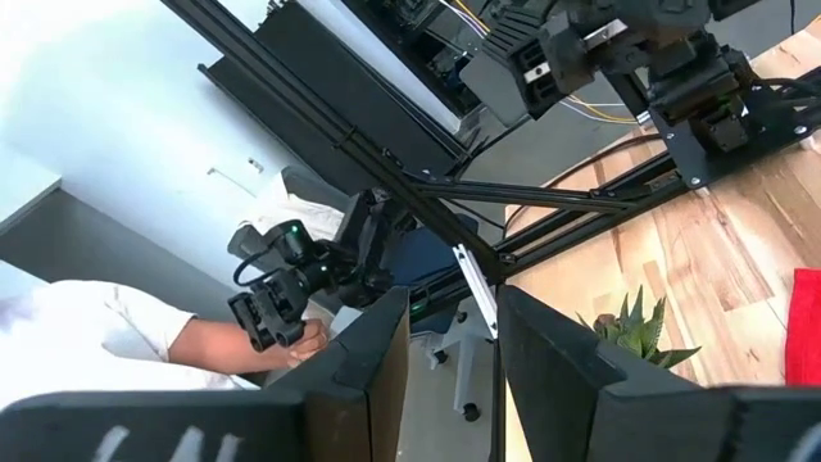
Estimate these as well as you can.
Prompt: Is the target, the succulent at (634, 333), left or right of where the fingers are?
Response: right

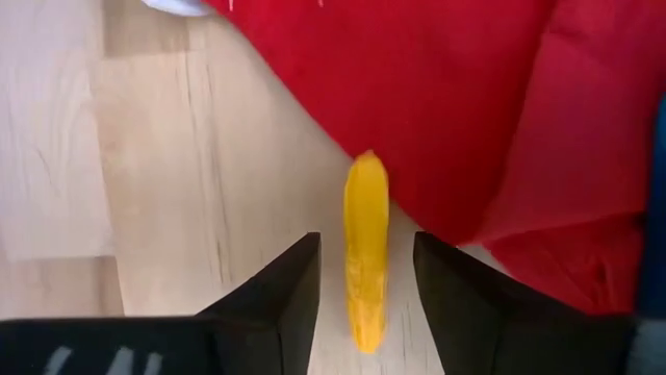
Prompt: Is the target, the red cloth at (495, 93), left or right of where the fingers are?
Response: right

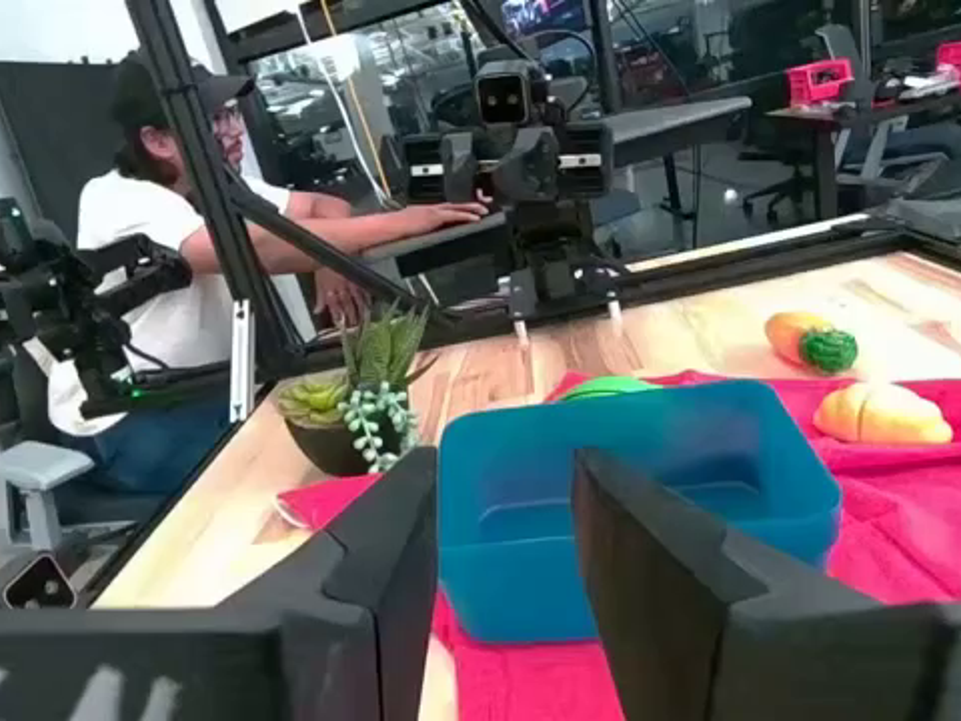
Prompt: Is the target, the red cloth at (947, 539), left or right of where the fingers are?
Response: right

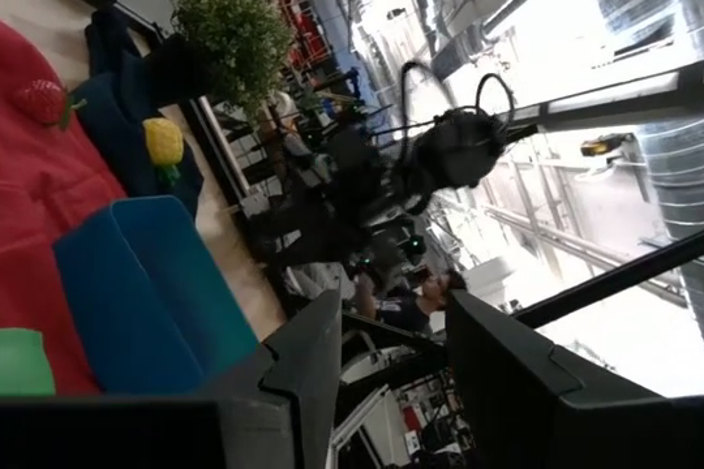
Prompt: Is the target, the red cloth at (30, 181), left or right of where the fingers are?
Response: left

